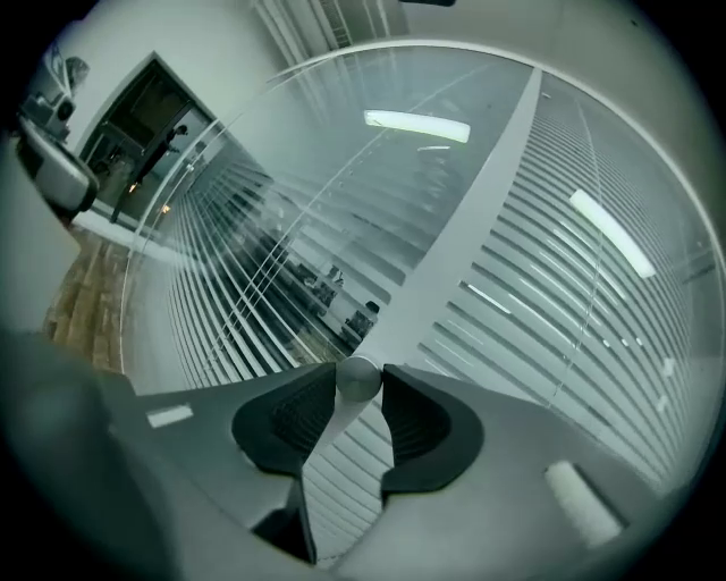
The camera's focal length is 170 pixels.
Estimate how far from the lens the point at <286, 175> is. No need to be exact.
25 cm.

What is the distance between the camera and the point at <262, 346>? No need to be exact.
18 cm.

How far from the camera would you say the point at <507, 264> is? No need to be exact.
13 cm.

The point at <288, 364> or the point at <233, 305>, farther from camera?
The point at <233, 305>.

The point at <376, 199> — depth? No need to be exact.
18 cm.

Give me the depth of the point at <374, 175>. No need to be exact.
19 cm.

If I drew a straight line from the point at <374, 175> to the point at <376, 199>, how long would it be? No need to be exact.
4 cm.

